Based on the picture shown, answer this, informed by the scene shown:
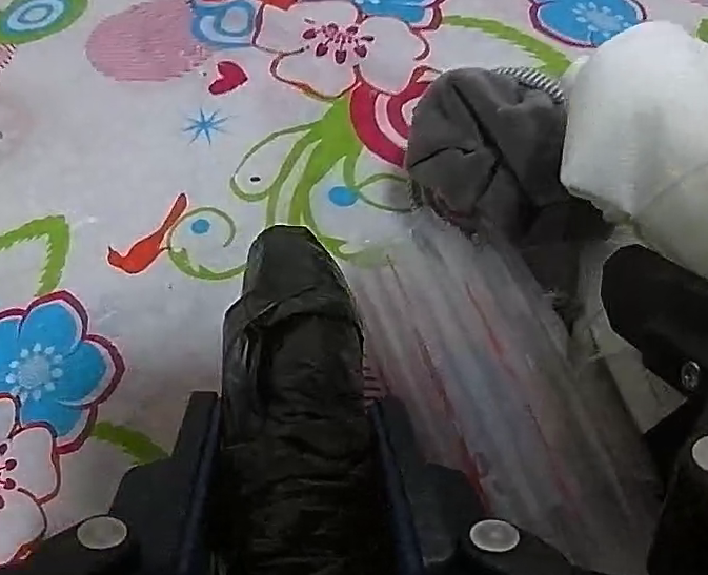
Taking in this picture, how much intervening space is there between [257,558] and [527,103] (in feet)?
0.417

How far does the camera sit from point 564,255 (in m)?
0.161

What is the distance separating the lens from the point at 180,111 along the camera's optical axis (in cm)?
20.8

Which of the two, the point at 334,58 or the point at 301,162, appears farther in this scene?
the point at 334,58

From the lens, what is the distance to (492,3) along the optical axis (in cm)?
26.5

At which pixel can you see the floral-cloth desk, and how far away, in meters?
(126,100), 0.210 meters

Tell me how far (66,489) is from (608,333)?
0.127 metres

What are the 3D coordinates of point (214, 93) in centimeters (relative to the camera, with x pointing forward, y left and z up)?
(21.4, 4.8, 6.7)

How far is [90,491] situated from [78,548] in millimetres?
66

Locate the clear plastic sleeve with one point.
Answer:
(484, 352)

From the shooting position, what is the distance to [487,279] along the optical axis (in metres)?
0.167

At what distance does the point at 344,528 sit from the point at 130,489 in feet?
0.104

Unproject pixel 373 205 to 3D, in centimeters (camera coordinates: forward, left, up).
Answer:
(18.7, -0.6, 2.4)

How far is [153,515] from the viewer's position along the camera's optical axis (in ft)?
0.271

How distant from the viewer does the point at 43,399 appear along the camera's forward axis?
0.468 feet

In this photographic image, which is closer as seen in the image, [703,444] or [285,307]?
[703,444]

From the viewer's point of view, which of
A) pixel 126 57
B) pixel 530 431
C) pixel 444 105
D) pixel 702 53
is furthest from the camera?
pixel 126 57

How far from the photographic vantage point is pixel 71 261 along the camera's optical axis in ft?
0.550

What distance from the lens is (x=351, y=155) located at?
0.199 m
